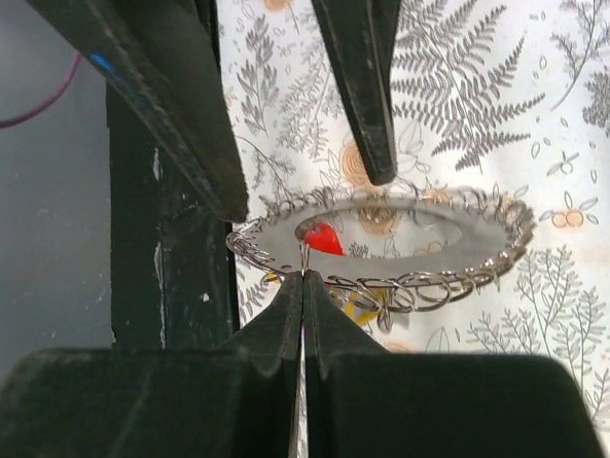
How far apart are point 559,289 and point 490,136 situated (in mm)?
104

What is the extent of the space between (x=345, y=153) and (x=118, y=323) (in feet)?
0.780

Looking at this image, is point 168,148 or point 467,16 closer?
point 168,148

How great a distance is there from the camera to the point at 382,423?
30 mm

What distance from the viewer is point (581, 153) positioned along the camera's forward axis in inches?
9.51

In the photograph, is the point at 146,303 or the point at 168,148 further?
the point at 146,303

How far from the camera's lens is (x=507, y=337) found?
0.239m

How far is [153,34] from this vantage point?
9.0 cm

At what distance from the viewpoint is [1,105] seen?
18.45 inches

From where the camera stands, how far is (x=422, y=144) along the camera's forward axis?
278mm

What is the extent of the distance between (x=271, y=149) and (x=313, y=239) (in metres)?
0.099

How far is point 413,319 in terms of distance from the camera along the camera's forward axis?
260mm

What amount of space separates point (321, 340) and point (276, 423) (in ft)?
0.099

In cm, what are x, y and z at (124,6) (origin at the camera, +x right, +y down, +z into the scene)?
(-3.7, -4.6, 8.2)

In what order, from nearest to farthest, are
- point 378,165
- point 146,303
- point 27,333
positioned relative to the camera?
point 378,165 < point 146,303 < point 27,333

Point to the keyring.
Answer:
(472,246)

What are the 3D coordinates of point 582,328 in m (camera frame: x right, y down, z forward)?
(0.158, 0.057, 0.226)

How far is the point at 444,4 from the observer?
29.0 centimetres
